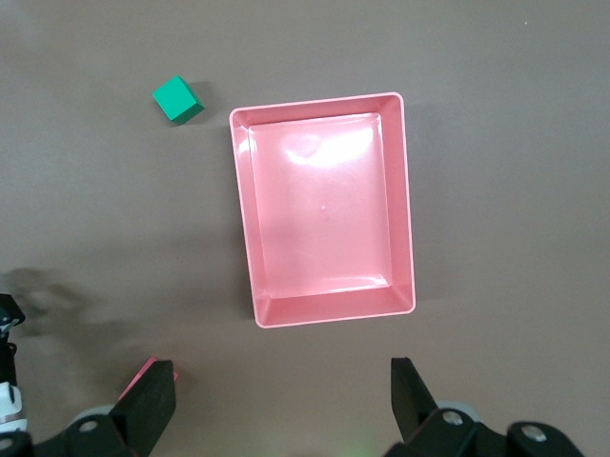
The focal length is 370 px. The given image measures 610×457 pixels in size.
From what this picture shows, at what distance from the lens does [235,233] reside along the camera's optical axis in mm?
631

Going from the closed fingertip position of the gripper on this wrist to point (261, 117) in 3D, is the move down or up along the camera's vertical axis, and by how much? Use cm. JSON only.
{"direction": "up", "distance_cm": 23.1}

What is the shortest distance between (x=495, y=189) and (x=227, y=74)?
0.484 meters

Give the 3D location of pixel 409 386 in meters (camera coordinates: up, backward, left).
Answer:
(-0.053, -0.124, -0.035)

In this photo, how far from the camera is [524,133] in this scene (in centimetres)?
60.9

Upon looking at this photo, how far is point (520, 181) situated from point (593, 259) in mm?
198

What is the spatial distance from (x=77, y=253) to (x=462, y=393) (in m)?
0.739

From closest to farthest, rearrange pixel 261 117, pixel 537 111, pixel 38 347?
pixel 261 117 < pixel 537 111 < pixel 38 347

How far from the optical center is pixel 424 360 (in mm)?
673

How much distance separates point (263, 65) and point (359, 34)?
0.160 meters

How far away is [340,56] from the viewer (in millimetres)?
587

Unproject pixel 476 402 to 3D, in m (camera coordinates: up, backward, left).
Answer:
(-0.325, -0.688, -0.318)

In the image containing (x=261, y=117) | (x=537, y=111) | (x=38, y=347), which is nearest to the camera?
(x=261, y=117)

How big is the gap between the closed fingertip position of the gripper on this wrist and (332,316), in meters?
0.407

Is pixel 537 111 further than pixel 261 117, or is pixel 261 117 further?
pixel 537 111

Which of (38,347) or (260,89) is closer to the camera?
(260,89)

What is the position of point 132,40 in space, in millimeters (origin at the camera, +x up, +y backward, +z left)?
(301, -579, 277)

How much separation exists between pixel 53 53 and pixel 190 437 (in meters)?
0.707

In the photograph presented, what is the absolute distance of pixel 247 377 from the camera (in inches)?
26.54

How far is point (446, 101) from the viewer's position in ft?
1.966

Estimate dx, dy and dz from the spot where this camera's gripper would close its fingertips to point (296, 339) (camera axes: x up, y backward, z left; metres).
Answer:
(-0.137, -0.499, 0.008)

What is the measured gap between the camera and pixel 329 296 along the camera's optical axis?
2.076ft

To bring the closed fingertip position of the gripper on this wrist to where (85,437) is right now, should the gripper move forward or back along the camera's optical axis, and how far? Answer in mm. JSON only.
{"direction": "back", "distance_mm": 65}

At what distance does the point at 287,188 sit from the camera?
2.028ft

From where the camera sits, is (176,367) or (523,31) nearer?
(523,31)

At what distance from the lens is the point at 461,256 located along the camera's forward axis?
2.105 feet

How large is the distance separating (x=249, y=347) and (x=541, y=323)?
1.746 feet
